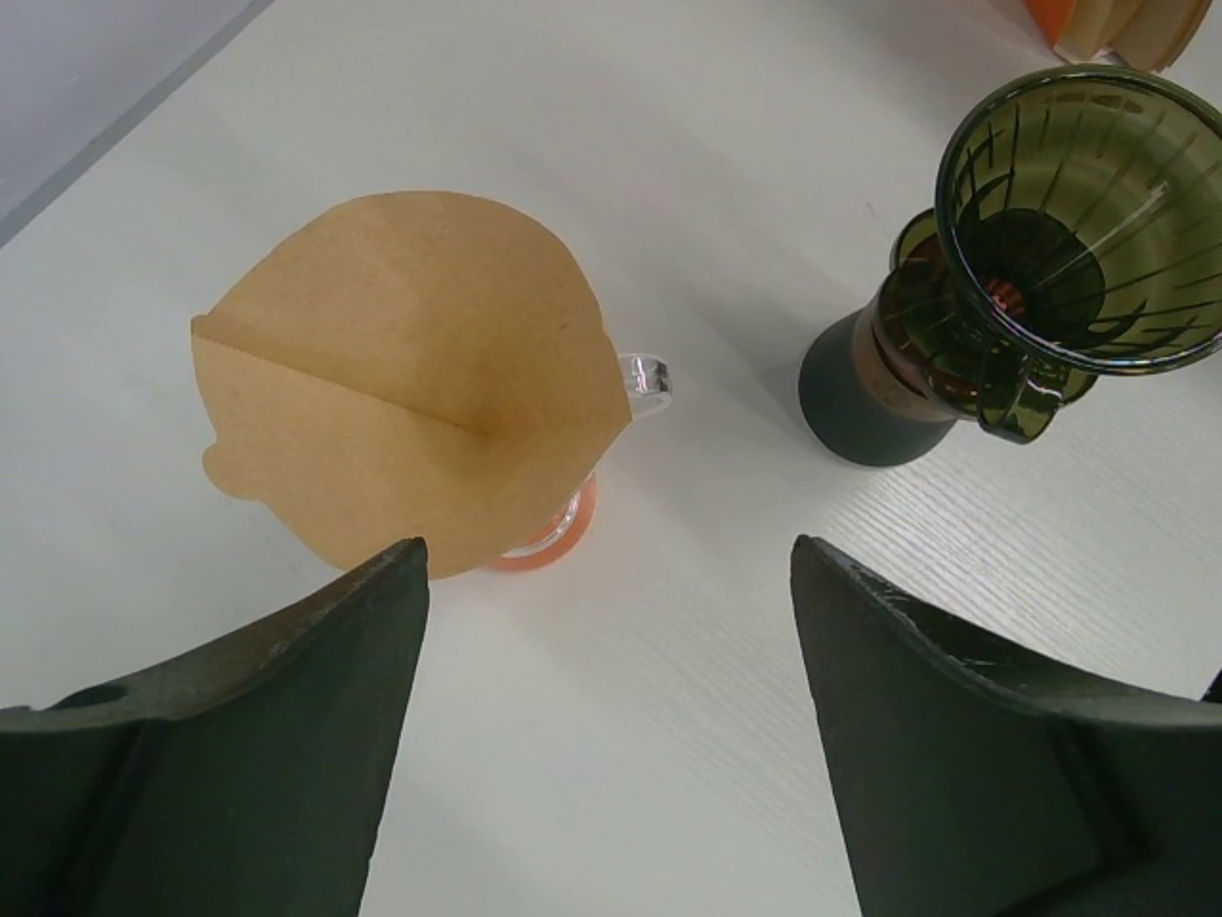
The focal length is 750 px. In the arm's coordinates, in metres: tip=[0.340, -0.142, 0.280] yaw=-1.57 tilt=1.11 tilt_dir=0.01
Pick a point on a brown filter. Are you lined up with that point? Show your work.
Brown filter: pixel (409, 371)
Going straight down, the gripper lands at: (623, 605)
Gap right in the picture ≈ -0.067 m
Gap up in the picture ≈ 0.067 m
Picture right, in the arm's axes = (cos(yaw), sin(yaw)) = (cos(-1.57), sin(-1.57)) = (0.001, -1.000)
Picture up, in the arm's axes = (-sin(yaw), cos(yaw)) = (1.000, 0.001)
Move = gap right * picture right + gap up * picture up = -0.067 * (0.001, -1.000) + 0.067 * (1.000, 0.001) = (0.067, 0.067) m
New position = tip + move = (0.340, -0.142) + (0.067, 0.067) = (0.407, -0.075) m
Length of the move = sqrt(0.067^2 + 0.067^2) = 0.095 m
Lined up (within 0.02 m)? 0.095 >= 0.02, so no
